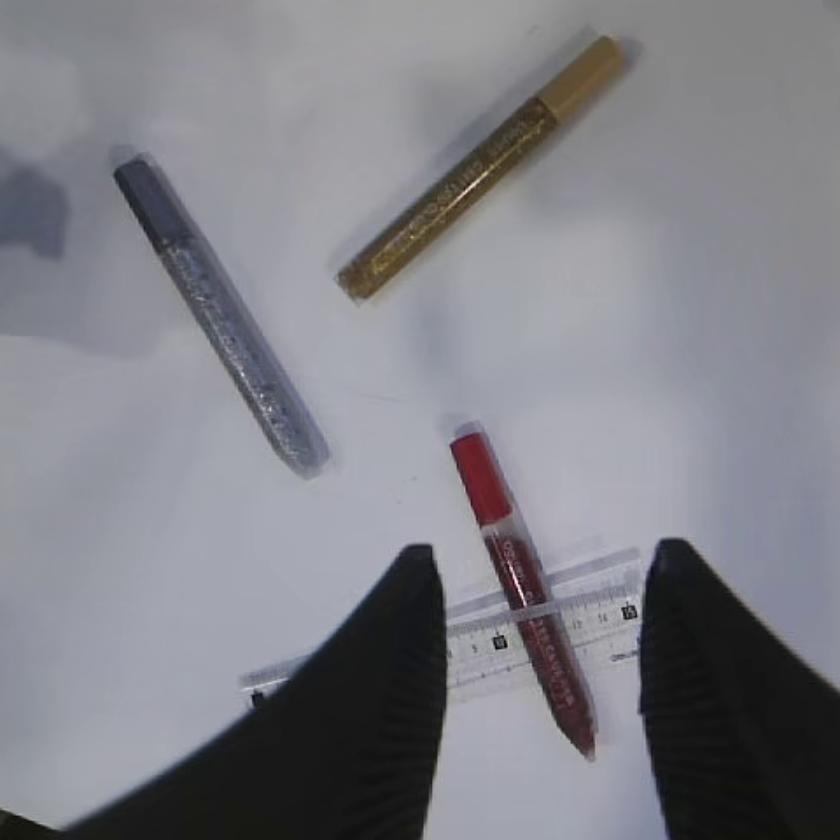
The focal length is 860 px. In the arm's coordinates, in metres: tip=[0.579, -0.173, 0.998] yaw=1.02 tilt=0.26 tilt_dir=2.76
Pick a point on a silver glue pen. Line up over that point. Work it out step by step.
Silver glue pen: pixel (219, 315)
Where the gripper would land: (552, 361)
Error right in the image ~ -0.122 m
Error up in the image ~ 0.017 m
Image right, in the arm's axes = (cos(yaw), sin(yaw)) = (cos(1.02), sin(1.02)) = (0.523, 0.852)
Image up, in the arm's axes = (-sin(yaw), cos(yaw)) = (-0.852, 0.523)
Move = error right * image right + error up * image up = -0.122 * (0.523, 0.852) + 0.017 * (-0.852, 0.523) = (-0.078, -0.095) m
Target = tip + move = (0.579, -0.173) + (-0.078, -0.095) = (0.501, -0.268) m
Distance to move = sqrt((-0.078)**2 + (-0.095)**2) = 0.123 m
Already lined up (within 0.02 m)? 0.123 >= 0.02, so no
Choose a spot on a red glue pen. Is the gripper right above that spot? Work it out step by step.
Red glue pen: pixel (522, 594)
Where the gripper would land: (552, 361)
Error right in the image ~ -0.011 m
Error up in the image ~ -0.085 m
Image right, in the arm's axes = (cos(yaw), sin(yaw)) = (cos(1.02), sin(1.02)) = (0.523, 0.852)
Image up, in the arm's axes = (-sin(yaw), cos(yaw)) = (-0.852, 0.523)
Move = error right * image right + error up * image up = -0.011 * (0.523, 0.852) + (-0.085) * (-0.852, 0.523) = (0.067, -0.054) m
Target = tip + move = (0.579, -0.173) + (0.067, -0.054) = (0.646, -0.227) m
Distance to move = sqrt(0.067**2 + (-0.054)**2) = 0.086 m
Lined up (within 0.02 m)? 0.086 >= 0.02, so no
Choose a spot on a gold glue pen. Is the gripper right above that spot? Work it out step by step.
Gold glue pen: pixel (482, 167)
Where the gripper would land: (552, 361)
Error right in the image ~ -0.025 m
Error up in the image ~ 0.070 m
Image right, in the arm's axes = (cos(yaw), sin(yaw)) = (cos(1.02), sin(1.02)) = (0.523, 0.852)
Image up, in the arm's axes = (-sin(yaw), cos(yaw)) = (-0.852, 0.523)
Move = error right * image right + error up * image up = -0.025 * (0.523, 0.852) + 0.070 * (-0.852, 0.523) = (-0.073, 0.015) m
Target = tip + move = (0.579, -0.173) + (-0.073, 0.015) = (0.506, -0.158) m
Distance to move = sqrt((-0.073)**2 + 0.015**2) = 0.075 m
Lined up (within 0.02 m)? 0.075 >= 0.02, so no
